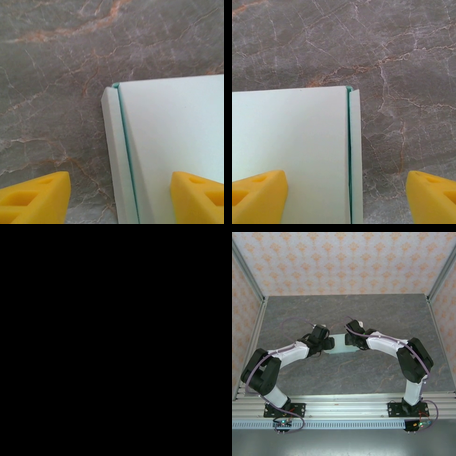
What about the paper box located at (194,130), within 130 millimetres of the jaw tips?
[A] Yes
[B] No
[A] Yes

